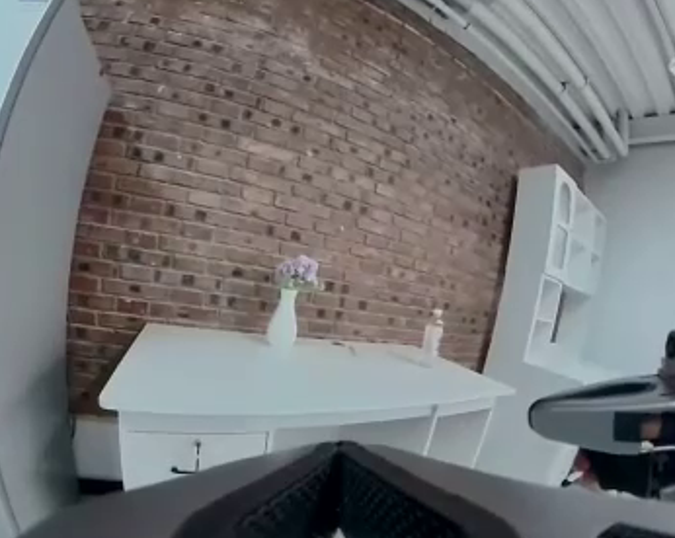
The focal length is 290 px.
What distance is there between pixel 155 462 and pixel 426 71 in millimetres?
1956

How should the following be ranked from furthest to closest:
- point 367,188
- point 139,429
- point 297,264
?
point 367,188 > point 297,264 > point 139,429

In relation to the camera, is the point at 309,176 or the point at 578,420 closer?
the point at 578,420

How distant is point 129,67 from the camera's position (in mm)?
852

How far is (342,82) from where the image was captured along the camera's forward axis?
1.223m

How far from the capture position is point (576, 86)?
152.9cm

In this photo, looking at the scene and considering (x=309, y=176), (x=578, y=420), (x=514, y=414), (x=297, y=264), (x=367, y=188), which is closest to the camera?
(x=578, y=420)

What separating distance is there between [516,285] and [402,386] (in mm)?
1227

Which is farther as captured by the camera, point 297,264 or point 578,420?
point 297,264

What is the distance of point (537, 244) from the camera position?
60.96 inches

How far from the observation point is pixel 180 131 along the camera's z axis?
0.959 meters

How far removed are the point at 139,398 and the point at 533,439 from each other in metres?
1.791

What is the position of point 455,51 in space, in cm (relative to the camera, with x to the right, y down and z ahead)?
(70.4, -133.8, 153.4)

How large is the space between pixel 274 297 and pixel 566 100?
2367mm

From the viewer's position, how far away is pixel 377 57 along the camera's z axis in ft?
4.254

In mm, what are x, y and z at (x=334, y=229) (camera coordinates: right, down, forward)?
(-12, -170, 1246)

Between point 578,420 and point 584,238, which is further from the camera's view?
point 584,238

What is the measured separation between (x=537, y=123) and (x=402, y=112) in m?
1.407

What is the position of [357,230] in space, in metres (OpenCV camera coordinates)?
(0.090, -0.169, 1.297)

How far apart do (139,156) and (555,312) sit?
2277mm

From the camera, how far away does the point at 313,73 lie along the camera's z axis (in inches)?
45.79

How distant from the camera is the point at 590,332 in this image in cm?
199.5

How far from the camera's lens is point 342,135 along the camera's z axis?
1238 millimetres
